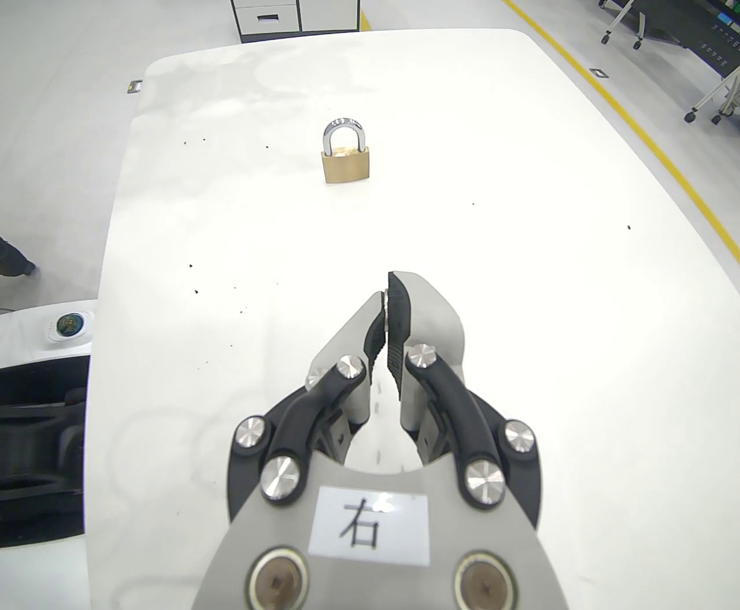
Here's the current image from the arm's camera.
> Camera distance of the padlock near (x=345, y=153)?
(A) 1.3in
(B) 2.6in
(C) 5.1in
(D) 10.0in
D
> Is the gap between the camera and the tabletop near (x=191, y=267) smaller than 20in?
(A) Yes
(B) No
A
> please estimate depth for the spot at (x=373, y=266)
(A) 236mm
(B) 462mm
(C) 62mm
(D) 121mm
A
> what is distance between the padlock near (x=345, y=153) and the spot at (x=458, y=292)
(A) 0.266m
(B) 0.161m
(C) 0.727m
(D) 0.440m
B
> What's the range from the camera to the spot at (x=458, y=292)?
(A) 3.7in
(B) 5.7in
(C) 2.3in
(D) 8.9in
D
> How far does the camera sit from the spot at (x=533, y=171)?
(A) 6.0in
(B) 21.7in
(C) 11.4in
C
